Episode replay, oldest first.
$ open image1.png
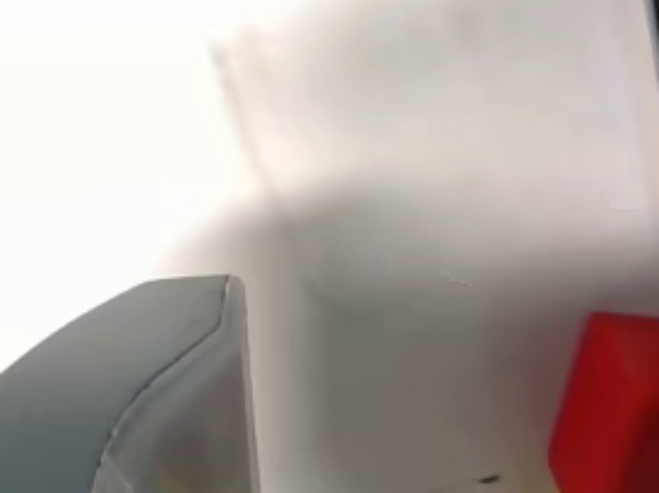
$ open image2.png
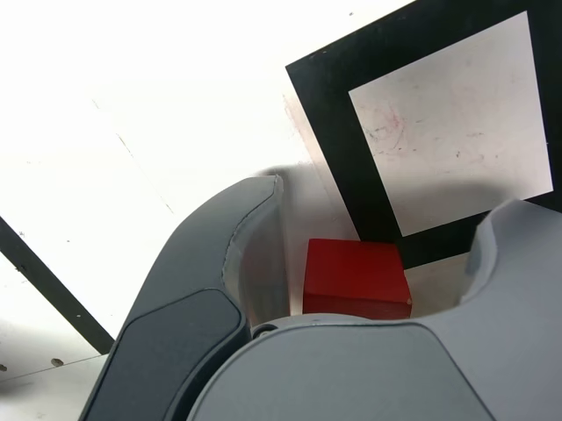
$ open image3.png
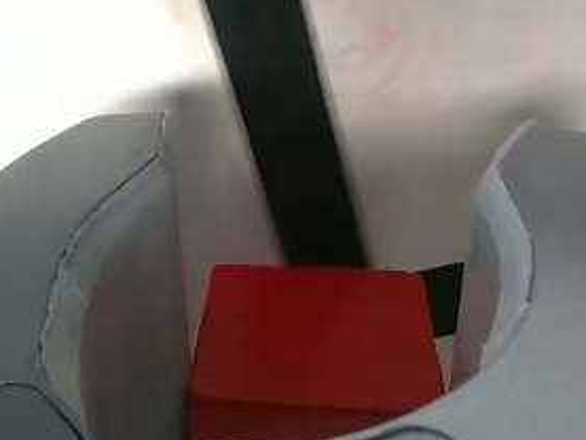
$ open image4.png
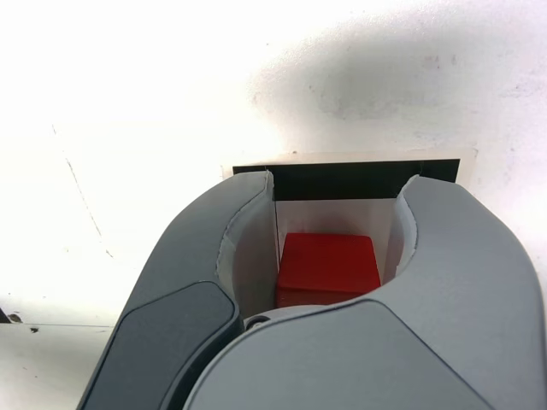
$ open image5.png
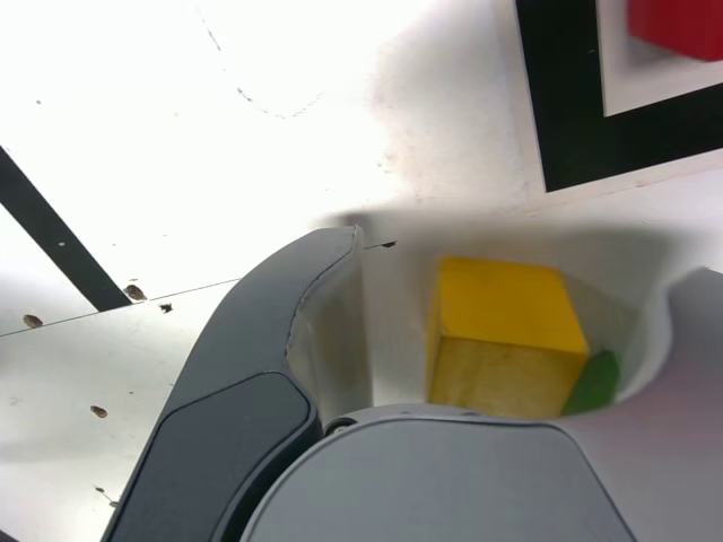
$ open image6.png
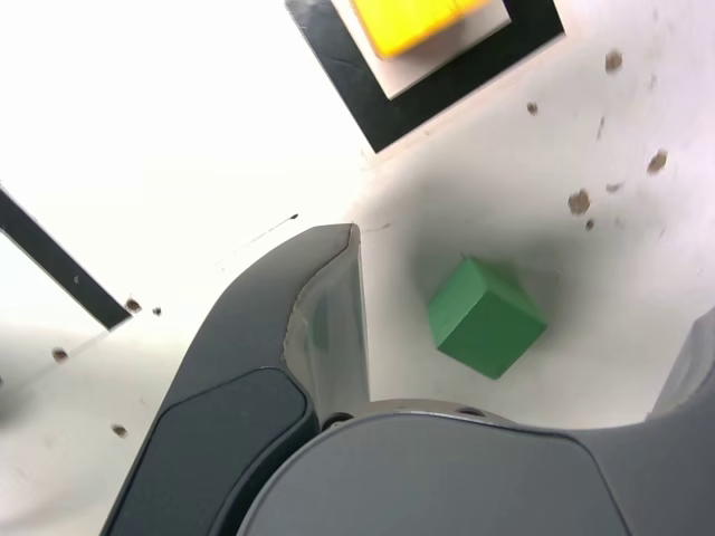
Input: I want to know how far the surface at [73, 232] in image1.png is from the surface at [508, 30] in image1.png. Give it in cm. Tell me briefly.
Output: Around 9.6 cm, point to point.
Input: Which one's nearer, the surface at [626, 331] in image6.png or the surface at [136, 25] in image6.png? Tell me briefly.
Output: It looks like the surface at [136, 25] in image6.png is nearer.
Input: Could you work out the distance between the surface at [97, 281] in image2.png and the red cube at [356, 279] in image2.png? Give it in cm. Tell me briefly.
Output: My estimate is 14.8 cm.
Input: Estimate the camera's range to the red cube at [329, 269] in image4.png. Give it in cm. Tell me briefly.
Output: Close to 13.6 cm.
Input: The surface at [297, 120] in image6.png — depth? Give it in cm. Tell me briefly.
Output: The camera is 20.6 cm from the surface at [297, 120] in image6.png.
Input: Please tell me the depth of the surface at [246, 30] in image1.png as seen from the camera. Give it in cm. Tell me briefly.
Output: Roughly 18.6 cm.
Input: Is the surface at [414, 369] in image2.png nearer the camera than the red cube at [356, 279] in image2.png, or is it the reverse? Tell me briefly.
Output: Closer: the surface at [414, 369] in image2.png
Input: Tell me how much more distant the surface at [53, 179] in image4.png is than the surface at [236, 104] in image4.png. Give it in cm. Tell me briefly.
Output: by 2.7 cm
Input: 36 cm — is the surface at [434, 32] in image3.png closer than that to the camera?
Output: Yes.
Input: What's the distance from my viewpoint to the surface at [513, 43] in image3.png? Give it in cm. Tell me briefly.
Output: 15.7 cm from the camera.
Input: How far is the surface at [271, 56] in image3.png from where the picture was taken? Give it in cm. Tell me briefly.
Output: Estimated at 15.6 cm.
